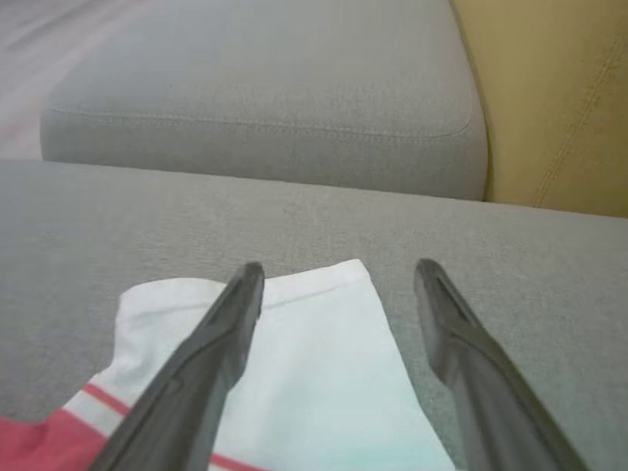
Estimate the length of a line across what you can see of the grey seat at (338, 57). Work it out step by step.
True size ≈ 48.9 cm
Opposite edges: (114, 37), (469, 70)
Apparent size = sqrt((469 - 114)^2 + (70 - 37)^2) = 357 px
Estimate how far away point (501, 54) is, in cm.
45.9
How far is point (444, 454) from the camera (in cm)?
14.5
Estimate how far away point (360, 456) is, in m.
0.144
